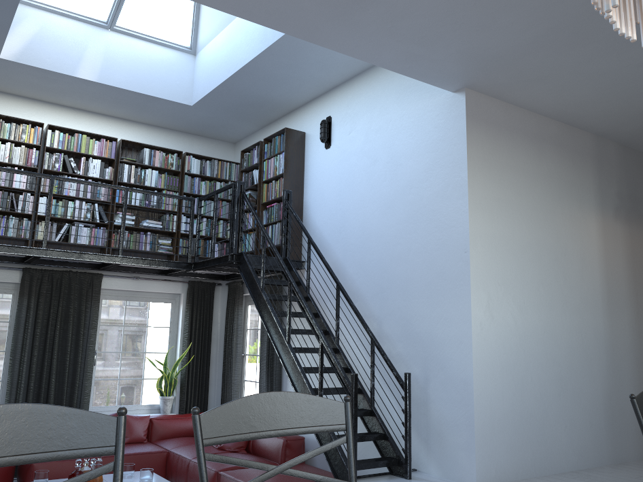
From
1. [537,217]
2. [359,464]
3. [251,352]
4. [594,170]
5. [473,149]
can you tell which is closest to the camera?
[359,464]

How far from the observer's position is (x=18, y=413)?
1074 millimetres

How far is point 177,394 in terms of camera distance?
821 cm

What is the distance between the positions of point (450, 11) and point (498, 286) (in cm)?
235

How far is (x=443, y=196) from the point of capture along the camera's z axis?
5.37 meters

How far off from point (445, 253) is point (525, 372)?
1.23m

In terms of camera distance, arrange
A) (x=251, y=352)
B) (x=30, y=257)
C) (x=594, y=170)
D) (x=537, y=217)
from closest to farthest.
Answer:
(x=537, y=217)
(x=594, y=170)
(x=30, y=257)
(x=251, y=352)

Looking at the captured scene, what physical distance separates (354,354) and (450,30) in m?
3.31

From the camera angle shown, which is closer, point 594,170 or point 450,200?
point 450,200

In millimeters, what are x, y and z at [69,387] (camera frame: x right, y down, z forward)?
(-3046, 1773, 7364)

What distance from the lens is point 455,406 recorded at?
5006mm

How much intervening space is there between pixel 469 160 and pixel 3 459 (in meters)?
4.66

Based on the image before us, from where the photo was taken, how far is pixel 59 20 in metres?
6.85

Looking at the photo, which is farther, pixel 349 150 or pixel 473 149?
pixel 349 150

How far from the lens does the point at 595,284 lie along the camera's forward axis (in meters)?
6.04

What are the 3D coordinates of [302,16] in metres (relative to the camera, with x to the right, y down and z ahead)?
(-0.14, -1.58, 4.17)

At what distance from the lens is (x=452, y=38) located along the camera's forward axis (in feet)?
14.5

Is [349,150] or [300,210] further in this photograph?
[300,210]

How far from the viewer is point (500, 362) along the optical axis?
509 centimetres

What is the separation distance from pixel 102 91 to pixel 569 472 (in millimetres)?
6488

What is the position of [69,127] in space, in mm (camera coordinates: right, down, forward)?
(-3289, -1483, 7800)

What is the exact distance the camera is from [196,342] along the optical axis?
8298mm

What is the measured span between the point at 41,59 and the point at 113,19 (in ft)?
3.22
